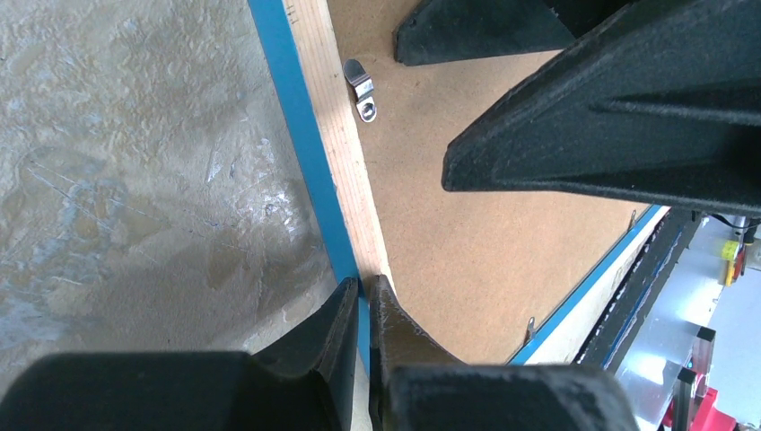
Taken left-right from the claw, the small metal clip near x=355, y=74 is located 0.1 inches to the left.
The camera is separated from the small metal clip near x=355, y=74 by 5.3 inches.
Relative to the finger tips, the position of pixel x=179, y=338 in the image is lower.
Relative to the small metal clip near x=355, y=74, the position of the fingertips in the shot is lower.
